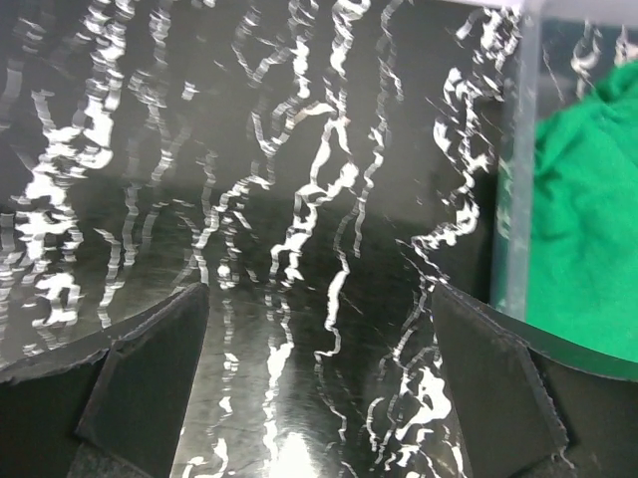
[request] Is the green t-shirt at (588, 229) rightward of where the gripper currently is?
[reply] Yep.
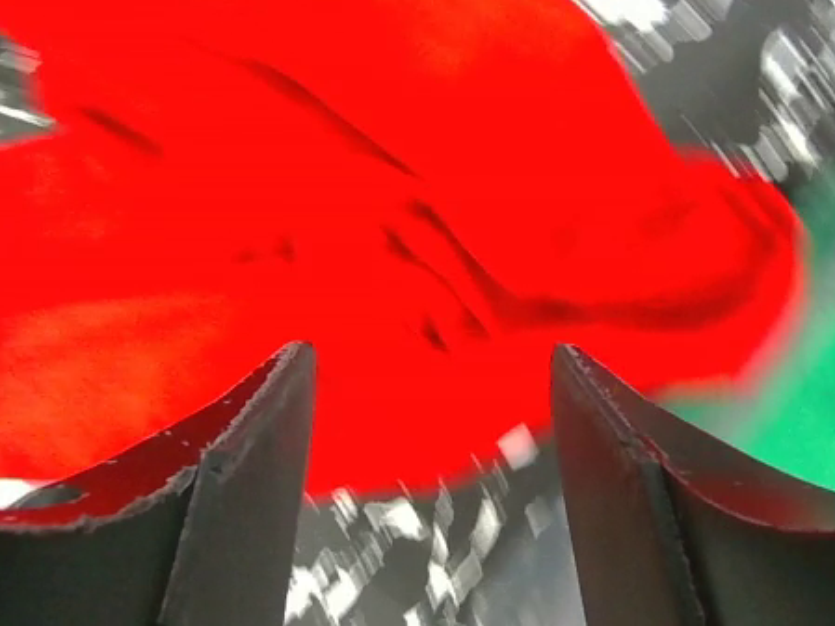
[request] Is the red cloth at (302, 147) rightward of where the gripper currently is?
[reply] Nope.
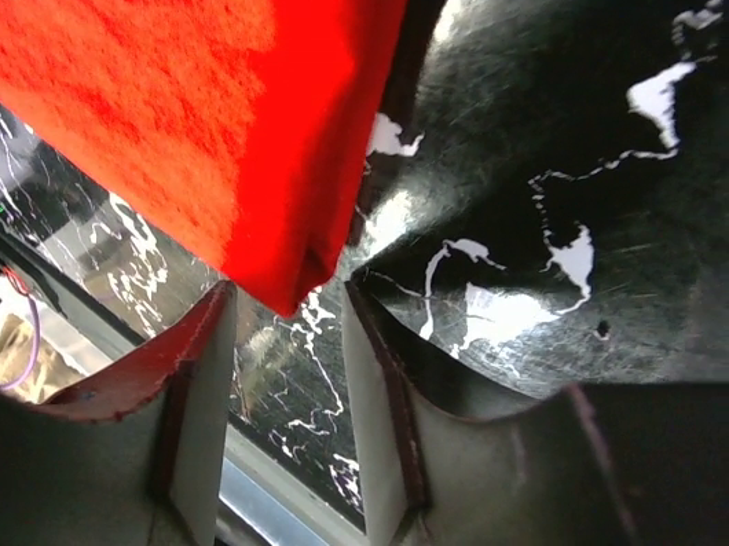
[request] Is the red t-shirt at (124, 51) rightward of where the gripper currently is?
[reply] Nope.
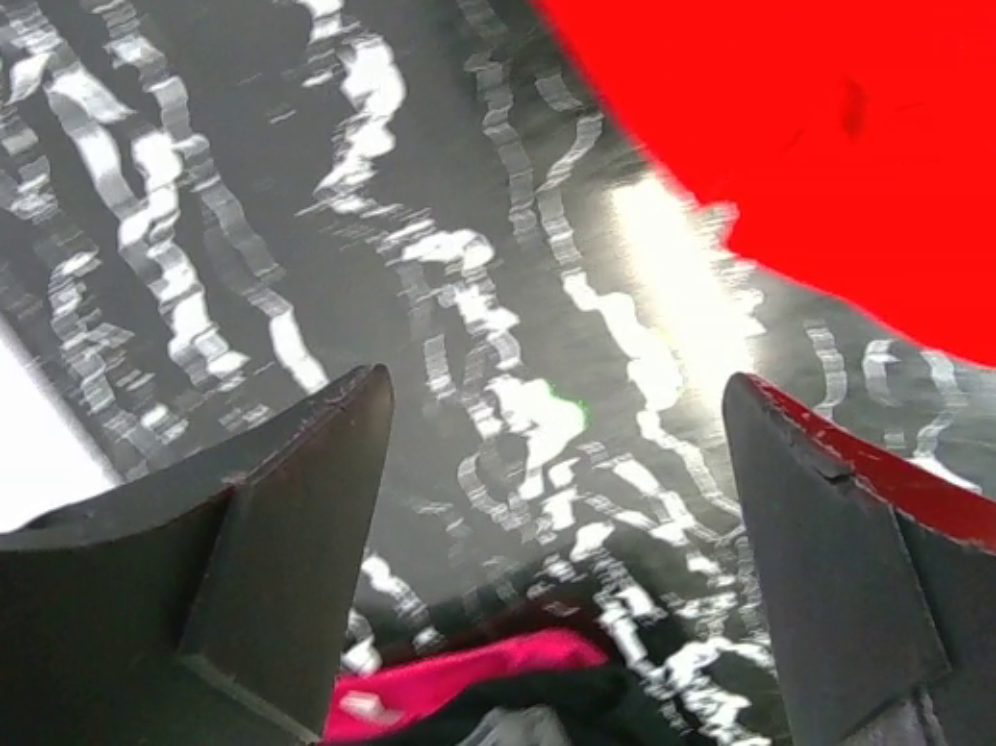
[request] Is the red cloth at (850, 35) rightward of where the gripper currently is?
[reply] Yep.
